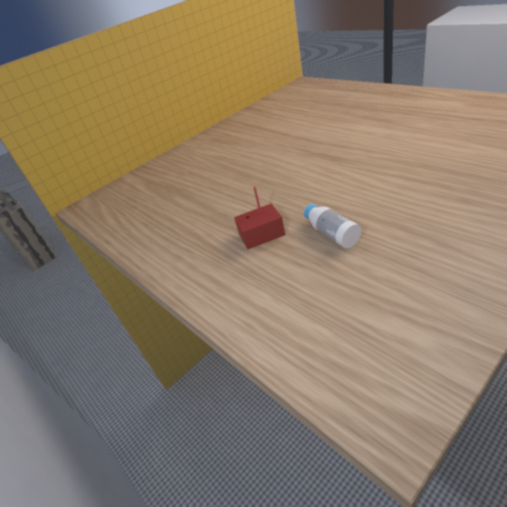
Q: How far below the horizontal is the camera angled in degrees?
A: 39
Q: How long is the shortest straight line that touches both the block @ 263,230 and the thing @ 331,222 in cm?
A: 5
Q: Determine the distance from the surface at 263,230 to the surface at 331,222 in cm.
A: 13
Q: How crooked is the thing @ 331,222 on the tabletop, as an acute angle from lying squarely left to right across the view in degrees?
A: 57
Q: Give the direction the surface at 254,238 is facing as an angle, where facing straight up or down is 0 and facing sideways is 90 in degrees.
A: 90
